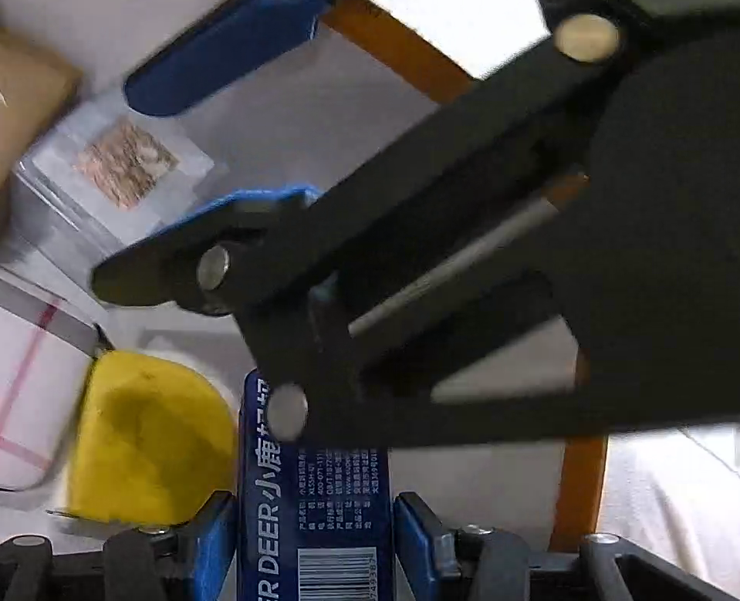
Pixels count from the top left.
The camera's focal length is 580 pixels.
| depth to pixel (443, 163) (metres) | 0.073 |
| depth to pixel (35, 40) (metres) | 0.163 |
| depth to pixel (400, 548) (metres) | 0.123 |
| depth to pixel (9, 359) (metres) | 0.141 |
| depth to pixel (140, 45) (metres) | 0.164 |
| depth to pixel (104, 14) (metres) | 0.154 |
